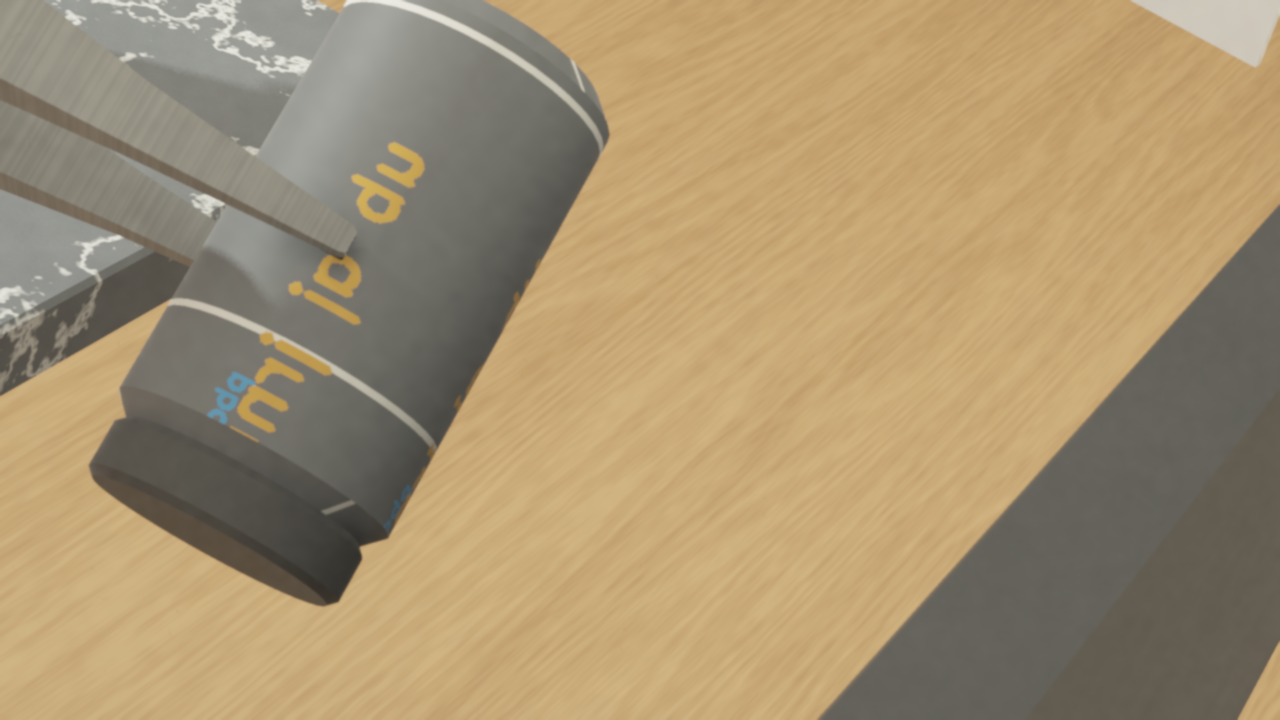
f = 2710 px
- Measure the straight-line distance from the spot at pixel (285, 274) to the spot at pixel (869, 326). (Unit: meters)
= 2.2
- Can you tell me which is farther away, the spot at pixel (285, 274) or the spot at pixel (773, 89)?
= spot at pixel (773, 89)
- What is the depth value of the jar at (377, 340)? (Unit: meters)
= 0.6
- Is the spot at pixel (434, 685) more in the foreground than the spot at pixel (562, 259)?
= Yes.
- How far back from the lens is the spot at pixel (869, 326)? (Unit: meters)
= 2.8
